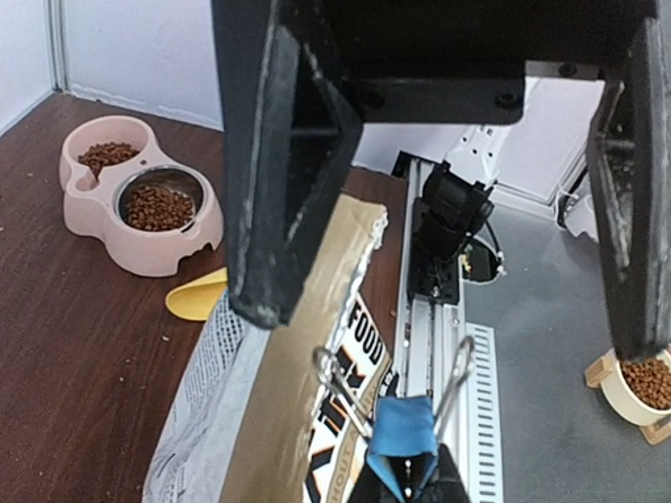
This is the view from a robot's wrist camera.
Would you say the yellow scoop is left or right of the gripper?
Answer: Left
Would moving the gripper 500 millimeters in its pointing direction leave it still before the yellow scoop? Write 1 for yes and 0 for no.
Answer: 0
